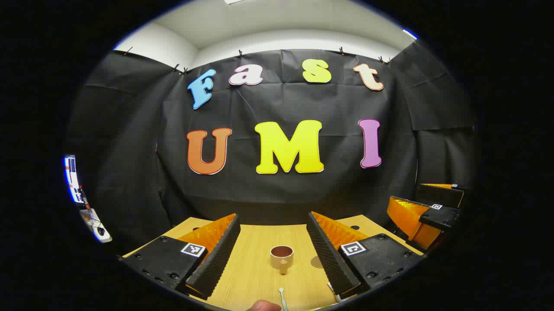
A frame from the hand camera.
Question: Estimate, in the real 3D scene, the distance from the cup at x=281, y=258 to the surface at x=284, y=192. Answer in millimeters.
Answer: Around 374 mm.

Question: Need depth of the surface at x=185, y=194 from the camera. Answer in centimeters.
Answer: 64 cm, roughly.

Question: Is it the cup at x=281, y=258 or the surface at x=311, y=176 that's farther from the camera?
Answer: The surface at x=311, y=176 is further away.

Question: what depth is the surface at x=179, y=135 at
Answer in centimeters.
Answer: It's 66 cm away.

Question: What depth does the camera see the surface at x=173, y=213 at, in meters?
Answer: Maybe 0.63 m.

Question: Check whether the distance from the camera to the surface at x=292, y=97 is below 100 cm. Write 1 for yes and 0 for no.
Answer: 1

